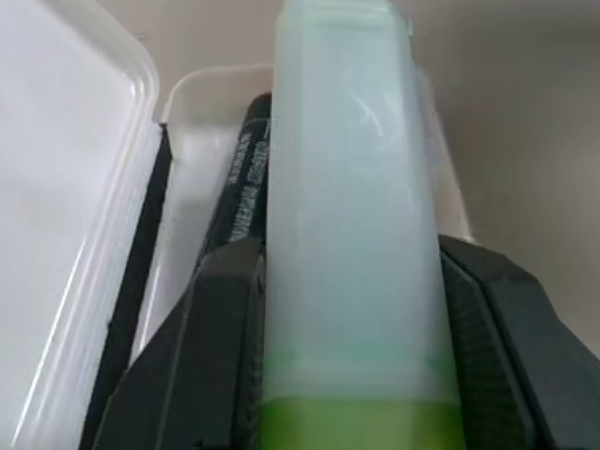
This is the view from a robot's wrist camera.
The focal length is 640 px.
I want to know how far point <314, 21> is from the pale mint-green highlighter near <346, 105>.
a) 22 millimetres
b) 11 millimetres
a) 22 millimetres
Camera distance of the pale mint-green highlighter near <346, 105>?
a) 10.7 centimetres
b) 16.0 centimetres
a) 10.7 centimetres
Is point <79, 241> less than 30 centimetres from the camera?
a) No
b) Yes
b) Yes
